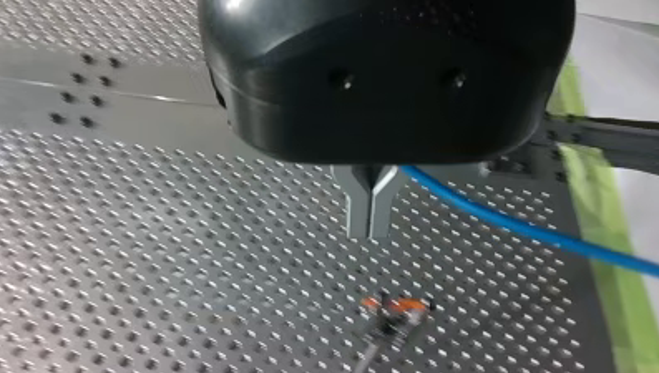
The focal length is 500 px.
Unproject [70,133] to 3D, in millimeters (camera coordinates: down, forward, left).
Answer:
(-53, 507, 258)

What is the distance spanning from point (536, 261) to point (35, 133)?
504 mm

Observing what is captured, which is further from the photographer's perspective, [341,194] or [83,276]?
[341,194]

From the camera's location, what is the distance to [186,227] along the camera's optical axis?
1.507ft

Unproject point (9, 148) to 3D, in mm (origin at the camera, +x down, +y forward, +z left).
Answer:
(-37, 488, 308)

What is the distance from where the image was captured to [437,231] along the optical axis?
488mm

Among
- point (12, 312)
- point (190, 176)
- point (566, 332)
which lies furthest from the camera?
point (190, 176)

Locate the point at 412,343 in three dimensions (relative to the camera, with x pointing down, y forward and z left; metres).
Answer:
(0.132, 0.419, -0.069)

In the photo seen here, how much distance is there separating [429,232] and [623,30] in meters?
0.471

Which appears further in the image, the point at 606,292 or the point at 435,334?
the point at 606,292

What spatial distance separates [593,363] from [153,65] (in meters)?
0.532

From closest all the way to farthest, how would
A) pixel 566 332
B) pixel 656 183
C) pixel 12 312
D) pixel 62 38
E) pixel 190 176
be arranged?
pixel 12 312 → pixel 566 332 → pixel 190 176 → pixel 656 183 → pixel 62 38

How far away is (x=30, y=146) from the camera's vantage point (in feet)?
1.613

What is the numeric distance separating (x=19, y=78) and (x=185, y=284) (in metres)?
0.307

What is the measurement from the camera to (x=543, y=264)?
1.568 ft

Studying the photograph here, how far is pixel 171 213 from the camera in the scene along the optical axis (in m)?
0.470

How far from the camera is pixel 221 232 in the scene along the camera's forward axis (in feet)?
1.508

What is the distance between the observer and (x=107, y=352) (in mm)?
388

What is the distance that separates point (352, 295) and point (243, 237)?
4.43 inches

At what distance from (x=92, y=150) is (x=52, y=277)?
0.447 feet

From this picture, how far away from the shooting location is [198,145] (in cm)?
51.6

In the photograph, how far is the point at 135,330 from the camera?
1.312 feet

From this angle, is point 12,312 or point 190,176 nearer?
point 12,312
